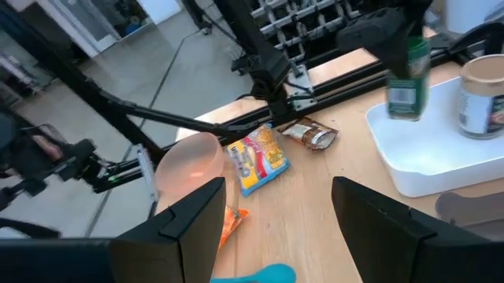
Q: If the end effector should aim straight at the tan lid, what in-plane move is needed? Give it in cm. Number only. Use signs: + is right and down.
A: (+28.5, -2.6)
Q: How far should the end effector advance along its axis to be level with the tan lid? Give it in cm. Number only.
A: 24.1
